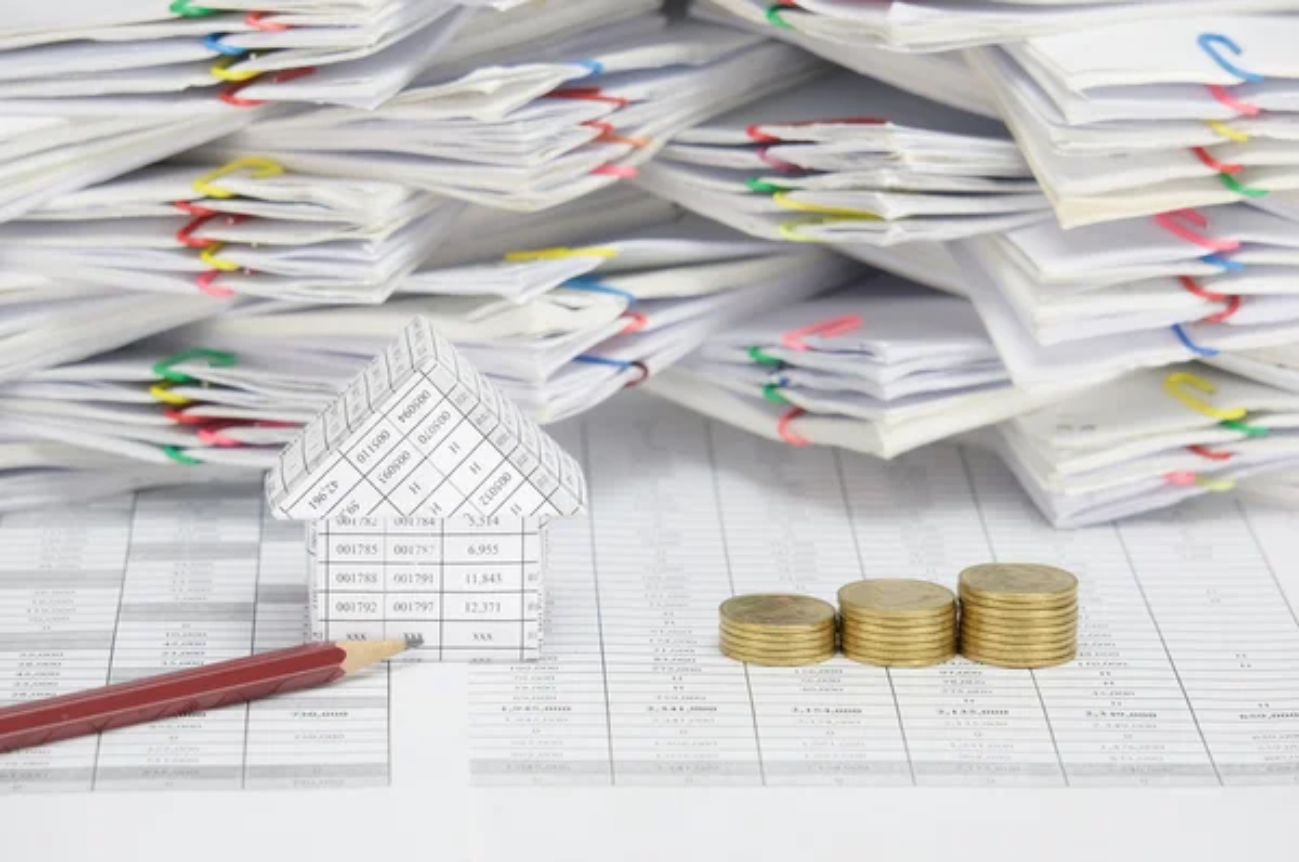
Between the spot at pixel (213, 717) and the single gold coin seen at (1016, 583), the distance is 7.0 inches.
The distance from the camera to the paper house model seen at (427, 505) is 30.1 inches.
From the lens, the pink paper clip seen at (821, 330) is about 34.1 inches away.
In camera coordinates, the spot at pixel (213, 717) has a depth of 29.7 inches.
